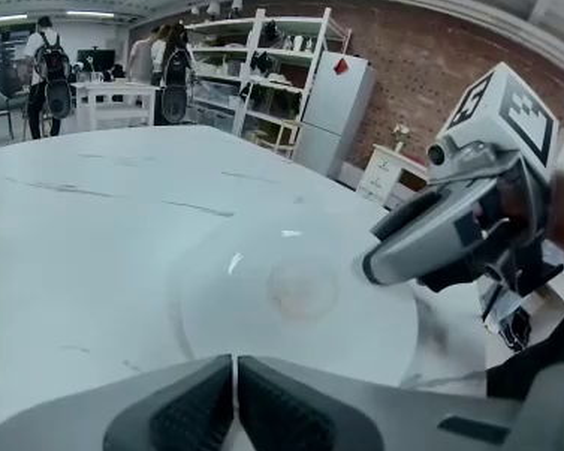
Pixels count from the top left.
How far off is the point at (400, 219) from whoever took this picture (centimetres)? about 20.0cm
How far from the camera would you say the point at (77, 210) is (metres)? about 0.160m
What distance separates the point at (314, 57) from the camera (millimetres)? about 2276mm
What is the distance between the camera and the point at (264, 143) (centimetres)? about 266.8cm
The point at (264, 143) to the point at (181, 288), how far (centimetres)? about 274.0cm
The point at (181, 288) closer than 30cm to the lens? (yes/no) yes
